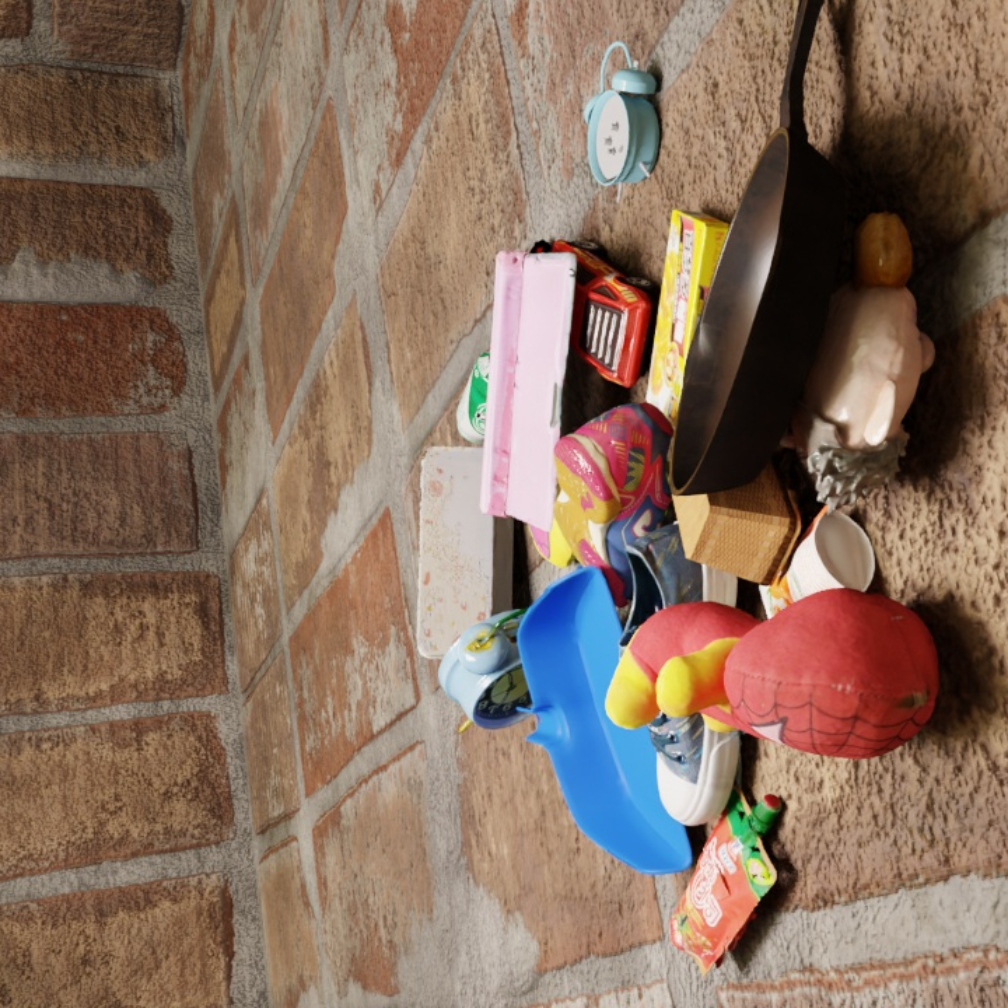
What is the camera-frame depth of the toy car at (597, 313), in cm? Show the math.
Edges: (592, 251), (625, 388)
Real span across the view ≈ 11.9 cm
Apparent span = √((625 − 592)² + (388 − 251)²) = 141 px
Focal length ≈ 1280 px
Depth = focal length × real span / apparent span = 1280 × 11.9 / 141 = 108.0 cm
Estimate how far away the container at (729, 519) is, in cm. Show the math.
Edges: (684, 553), (800, 514)
Real span across the view ≈ 8.3 cm
Apparent span = √((800 − 684)² + (553 − 514)²) = 122 px
Depth = focal length × real span / apparent span = 1280 × 8.3 / 122 = 87.1 cm
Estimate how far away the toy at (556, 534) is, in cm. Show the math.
Edges: (558, 491), (566, 566)
Real span across the view ≈ 7.0 cm
Apparent span = √((566 − 558)² + (566 − 491)²) = 75 px
Depth = focal length × real span / apparent span = 1280 × 7.0 / 75 = 119.5 cm
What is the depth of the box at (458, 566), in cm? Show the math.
Edges: (445, 446), (440, 659)
Real span across the view ≈ 21.7 cm
Apparent span = √((445 − 440)² + (659 − 446)²) = 213 px
Depth = focal length × real span / apparent span = 1280 × 21.7 / 213 = 130.4 cm
